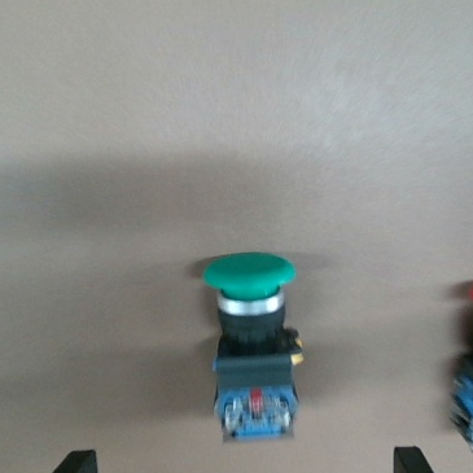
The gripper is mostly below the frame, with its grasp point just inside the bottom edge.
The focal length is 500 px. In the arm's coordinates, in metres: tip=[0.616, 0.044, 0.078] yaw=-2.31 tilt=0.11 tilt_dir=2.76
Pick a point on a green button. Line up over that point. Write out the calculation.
Green button: pixel (249, 350)
Where the gripper would land: (247, 392)
Gap right in the picture ≈ 0.001 m
Gap up in the picture ≈ 0.015 m
Picture right, in the arm's axes = (cos(yaw), sin(yaw)) = (cos(-2.31), sin(-2.31)) = (-0.674, -0.739)
Picture up, in the arm's axes = (-sin(yaw), cos(yaw)) = (0.739, -0.674)
Move = gap right × picture right + gap up × picture up = 0.001 × (-0.674, -0.739) + 0.015 × (0.739, -0.674) = (0.010, -0.011) m
Target = tip + move = (0.616, 0.044) + (0.010, -0.011) = (0.626, 0.033) m
Distance to move = √(0.010² + (-0.011)²) = 0.015 m
Lined up already (within 0.02 m)? 0.015 < 0.02, so yes
